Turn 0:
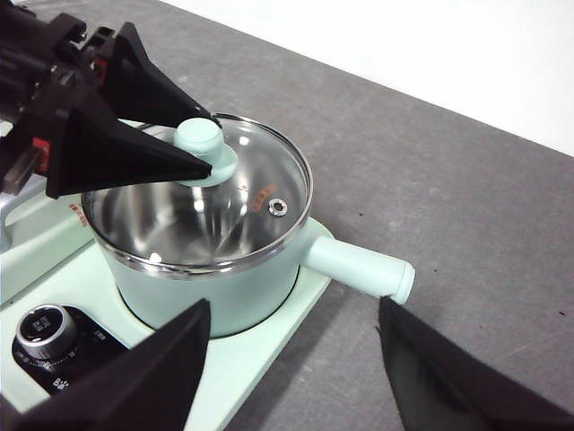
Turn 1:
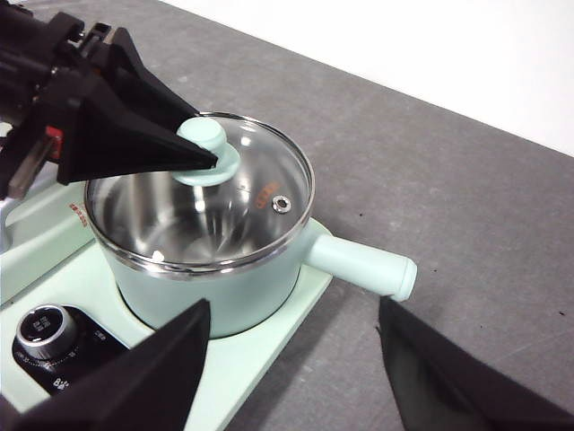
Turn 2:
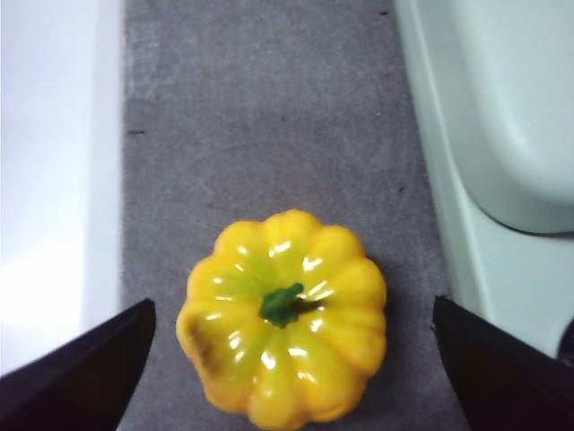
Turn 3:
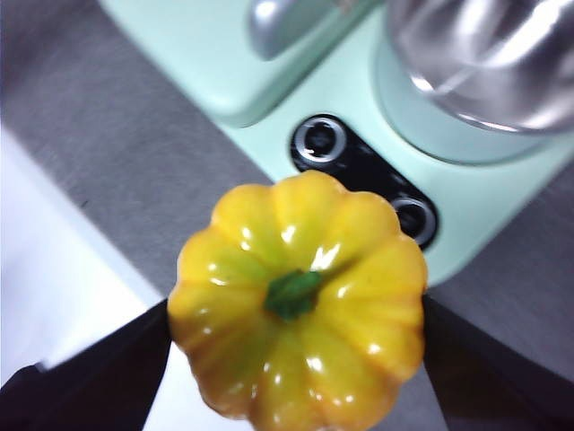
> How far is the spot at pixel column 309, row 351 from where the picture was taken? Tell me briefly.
10.4 cm, roughly.
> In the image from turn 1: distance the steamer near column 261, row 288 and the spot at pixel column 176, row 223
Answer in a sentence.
I'd say 7.2 cm.
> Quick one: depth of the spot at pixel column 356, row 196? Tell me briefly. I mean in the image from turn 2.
20.6 cm.
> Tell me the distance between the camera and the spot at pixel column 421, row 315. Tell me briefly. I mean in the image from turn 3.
Close to 11.0 cm.
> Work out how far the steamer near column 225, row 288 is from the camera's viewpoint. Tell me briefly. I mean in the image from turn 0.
Somewhere near 25.4 cm.
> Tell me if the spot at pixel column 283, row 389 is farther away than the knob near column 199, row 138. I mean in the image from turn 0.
yes
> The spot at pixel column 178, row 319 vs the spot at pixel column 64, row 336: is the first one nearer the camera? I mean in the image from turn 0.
yes
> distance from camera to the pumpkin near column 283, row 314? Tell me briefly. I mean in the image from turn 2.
13.3 cm or so.
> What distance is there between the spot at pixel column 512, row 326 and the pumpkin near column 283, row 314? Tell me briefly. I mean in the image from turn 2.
approx 7.6 cm
